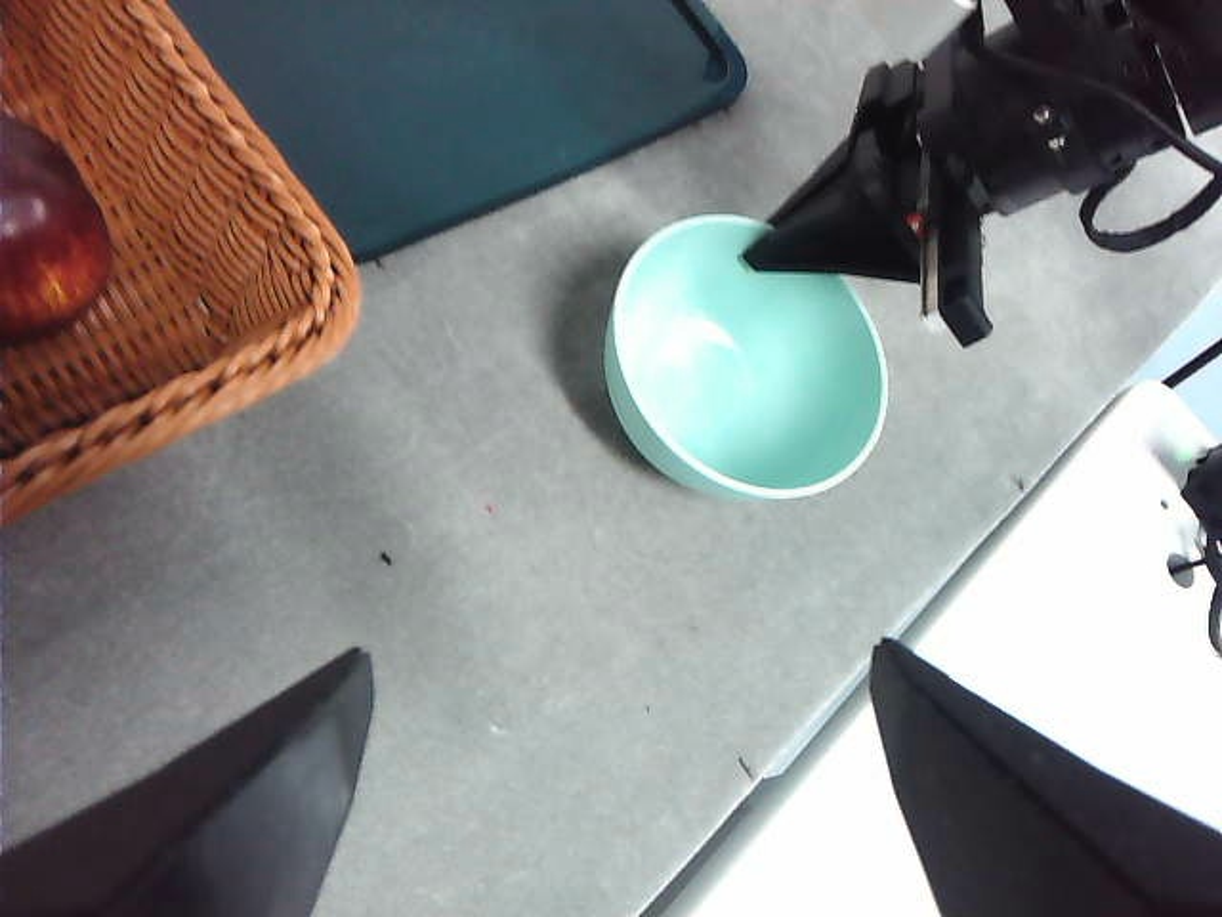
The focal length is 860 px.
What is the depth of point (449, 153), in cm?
37.8
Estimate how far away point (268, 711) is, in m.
0.10
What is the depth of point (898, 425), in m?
0.43
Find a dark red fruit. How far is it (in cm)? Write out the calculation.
Position in the image: (39, 237)
Edges: (56, 144), (56, 329)
Size in pixels = 329 − 144 = 185 px
True size ≈ 5.5 cm
Depth = focal length × true size / size in pixels = 860 × 5.5 / 185 = 25.6 cm
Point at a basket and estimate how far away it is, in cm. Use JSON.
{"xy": [231, 287], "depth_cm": 29.8}
